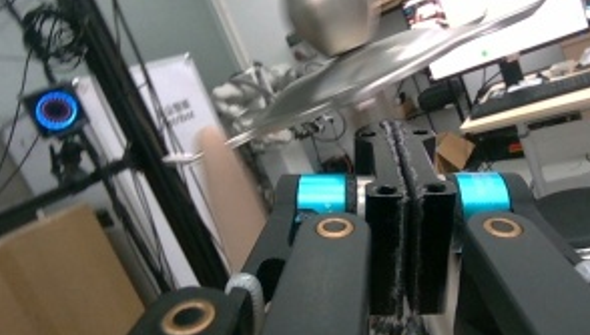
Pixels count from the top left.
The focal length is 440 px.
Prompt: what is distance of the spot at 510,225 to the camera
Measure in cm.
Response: It's roughly 6.7 centimeters from the lens.

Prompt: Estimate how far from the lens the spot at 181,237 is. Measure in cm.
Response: It's about 152.7 centimeters away.

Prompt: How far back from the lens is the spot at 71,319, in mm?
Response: Around 1870 millimeters.

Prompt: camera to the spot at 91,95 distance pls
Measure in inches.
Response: 60.4 inches from the camera.

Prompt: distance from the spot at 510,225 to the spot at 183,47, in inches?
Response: It comes to 138.3 inches.

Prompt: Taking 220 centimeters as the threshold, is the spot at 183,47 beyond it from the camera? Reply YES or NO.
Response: YES

